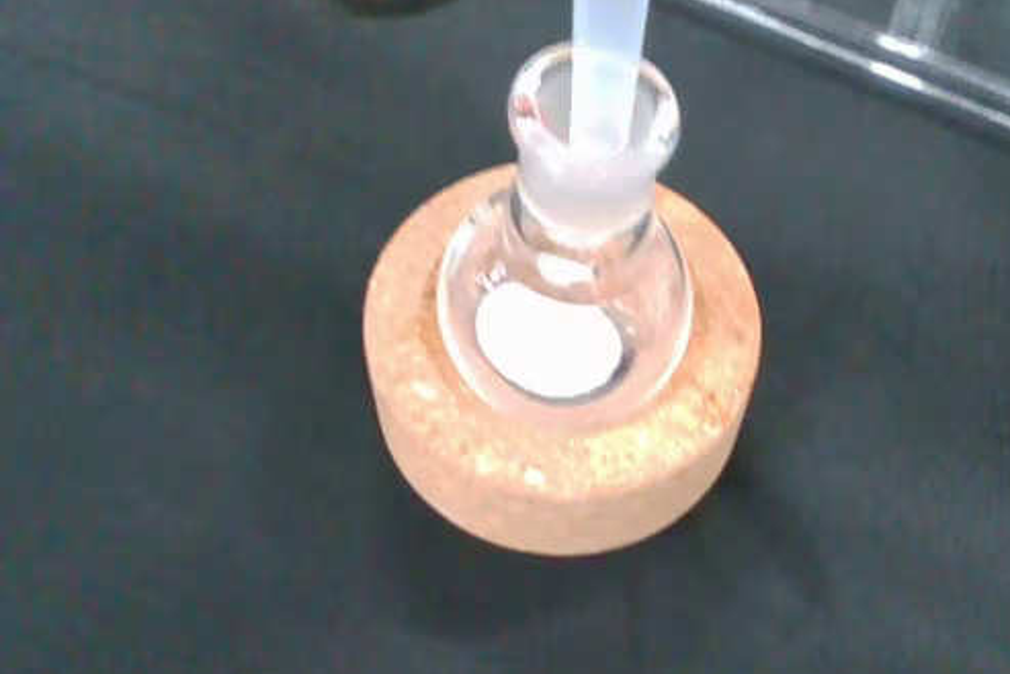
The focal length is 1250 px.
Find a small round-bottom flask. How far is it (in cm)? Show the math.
Pixel: (562, 279)
Opposite edges: (471, 216), (683, 265)
Apparent size = √((683 - 471)² + (265 - 216)²) = 218 px
True size ≈ 4.2 cm
Distance from the camera = focal length × true size / apparent size = 1250 × 4.2 / 218 = 24.1 cm
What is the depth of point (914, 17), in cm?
34.8
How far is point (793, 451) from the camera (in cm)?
27.4
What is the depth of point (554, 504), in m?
0.23
